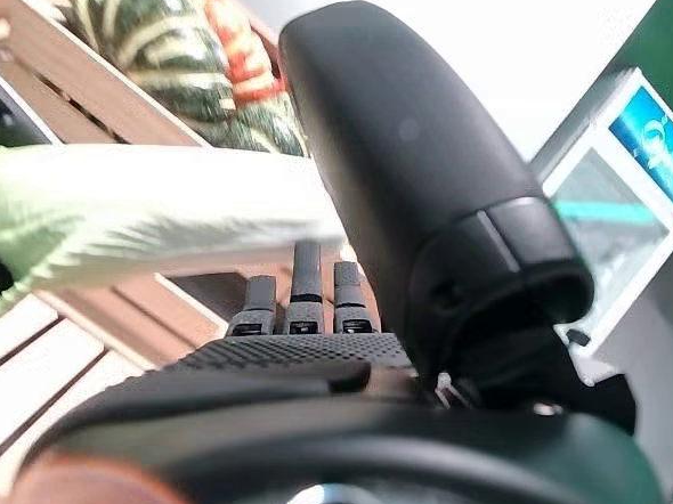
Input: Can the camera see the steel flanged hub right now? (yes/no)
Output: no
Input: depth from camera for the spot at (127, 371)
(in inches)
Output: roughly 18.5 inches
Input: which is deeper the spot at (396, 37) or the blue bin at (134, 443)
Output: No blue bin in view, so I can't say.
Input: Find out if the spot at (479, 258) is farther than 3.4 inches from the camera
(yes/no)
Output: no
